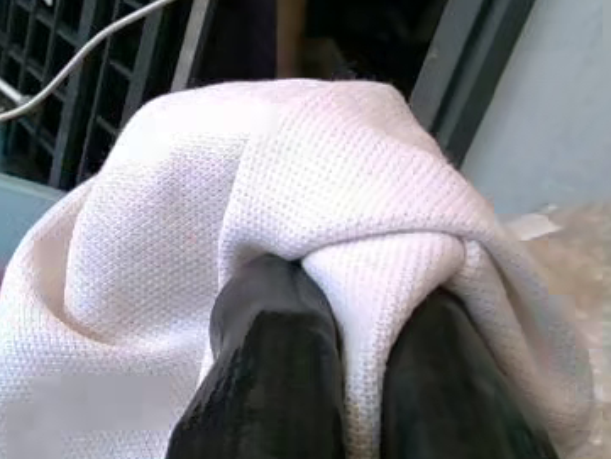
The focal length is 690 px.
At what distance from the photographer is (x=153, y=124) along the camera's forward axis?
10.9cm

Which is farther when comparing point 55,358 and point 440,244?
point 55,358

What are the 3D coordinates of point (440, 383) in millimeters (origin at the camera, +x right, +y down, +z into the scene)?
(12, 14, 63)

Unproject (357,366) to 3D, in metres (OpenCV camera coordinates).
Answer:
(0.005, 0.014, 0.068)

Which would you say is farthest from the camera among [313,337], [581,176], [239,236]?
[581,176]

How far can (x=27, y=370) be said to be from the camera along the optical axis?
0.340 ft

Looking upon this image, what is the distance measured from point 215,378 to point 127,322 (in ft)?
0.157

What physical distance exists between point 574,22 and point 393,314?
2.721ft

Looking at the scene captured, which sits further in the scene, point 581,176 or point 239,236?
point 581,176

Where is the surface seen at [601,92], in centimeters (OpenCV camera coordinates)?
(33.5, -15.5, 78.6)

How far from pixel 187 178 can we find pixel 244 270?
2.3cm

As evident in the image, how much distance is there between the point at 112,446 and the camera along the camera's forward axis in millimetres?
105

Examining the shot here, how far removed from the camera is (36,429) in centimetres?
10.3

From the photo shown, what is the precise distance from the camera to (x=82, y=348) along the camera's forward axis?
10.5 cm

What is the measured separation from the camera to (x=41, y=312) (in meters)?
0.107

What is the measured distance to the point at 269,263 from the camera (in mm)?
83

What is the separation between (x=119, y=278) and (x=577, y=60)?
0.802 m

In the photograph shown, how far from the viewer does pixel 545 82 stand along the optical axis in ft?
2.713

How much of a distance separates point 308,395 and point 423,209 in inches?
1.08

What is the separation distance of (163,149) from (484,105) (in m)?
0.804

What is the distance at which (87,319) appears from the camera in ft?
0.355

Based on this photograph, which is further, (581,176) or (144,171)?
(581,176)

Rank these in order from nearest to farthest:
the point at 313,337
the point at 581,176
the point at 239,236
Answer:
the point at 313,337 < the point at 239,236 < the point at 581,176
